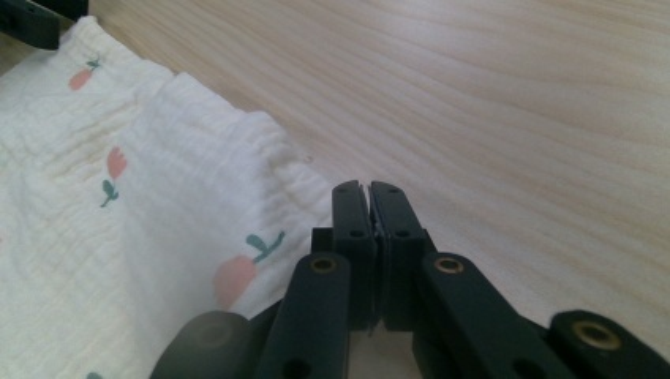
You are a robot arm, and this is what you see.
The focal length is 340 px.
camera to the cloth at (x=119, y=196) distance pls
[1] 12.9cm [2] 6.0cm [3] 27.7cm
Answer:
1
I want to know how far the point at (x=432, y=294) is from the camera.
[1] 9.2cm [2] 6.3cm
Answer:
2
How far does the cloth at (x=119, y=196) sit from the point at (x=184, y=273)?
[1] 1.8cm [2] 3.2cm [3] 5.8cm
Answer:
3
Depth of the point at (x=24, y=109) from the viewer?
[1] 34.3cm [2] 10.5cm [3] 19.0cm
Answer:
3
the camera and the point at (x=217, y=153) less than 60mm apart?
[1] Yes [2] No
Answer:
2
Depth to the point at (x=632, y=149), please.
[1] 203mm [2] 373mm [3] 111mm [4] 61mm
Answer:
3
